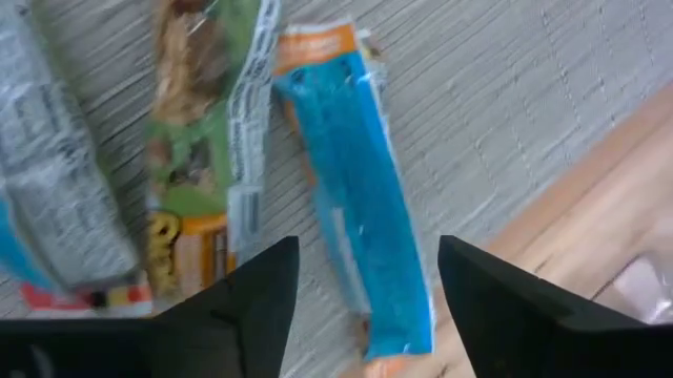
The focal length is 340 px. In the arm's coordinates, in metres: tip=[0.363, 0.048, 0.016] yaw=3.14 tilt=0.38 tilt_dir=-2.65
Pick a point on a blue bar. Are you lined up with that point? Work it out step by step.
Blue bar: at (358, 227)
Where the gripper would land: (350, 232)
Gap right in the image ≈ 0.003 m
Gap up in the image ≈ 0.002 m
Image right, in the arm's axes = (cos(yaw), sin(yaw)) = (cos(3.14), sin(3.14)) = (-1.000, 0.002)
Image up, in the arm's axes = (-sin(yaw), cos(yaw)) = (-0.002, -1.000)
Move = gap right × image right + gap up × image up = 0.003 × (-1.000, 0.002) + 0.002 × (-0.002, -1.000) = (-0.003, -0.002) m
Goal = tip + move = (0.363, 0.048) + (-0.003, -0.002) = (0.360, 0.046) m
Distance to move = √((-0.003)² + (-0.002)²) = 0.004 m
Lined up (within 0.02 m)? 0.004 < 0.02, so yes
